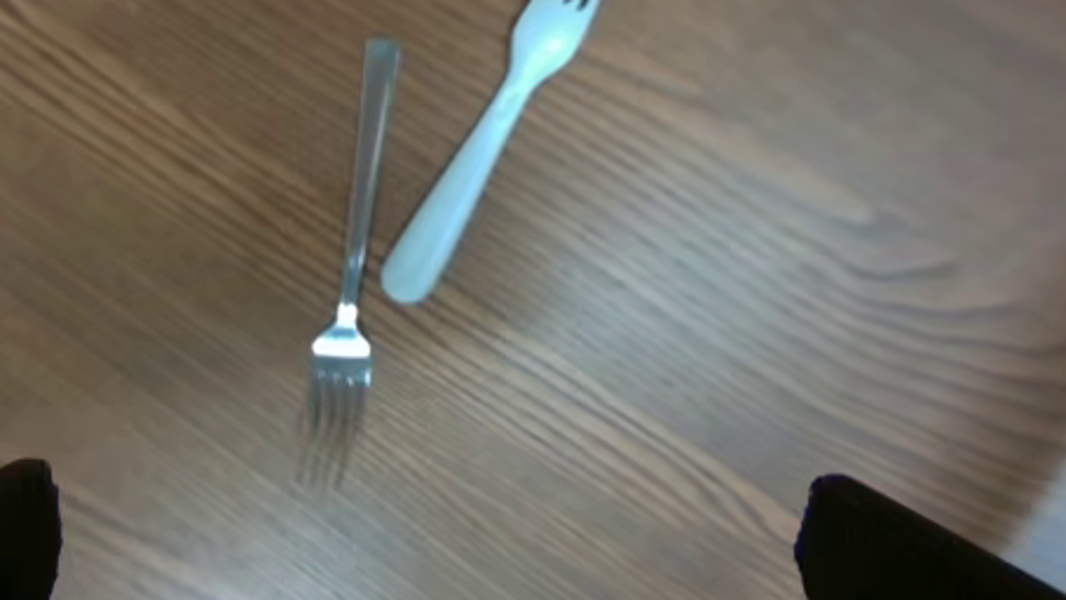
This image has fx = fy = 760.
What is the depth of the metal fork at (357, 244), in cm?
31.8
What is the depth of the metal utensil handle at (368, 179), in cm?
31.2
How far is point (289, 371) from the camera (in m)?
0.321
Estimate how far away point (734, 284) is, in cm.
31.2
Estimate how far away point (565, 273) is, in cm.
31.4
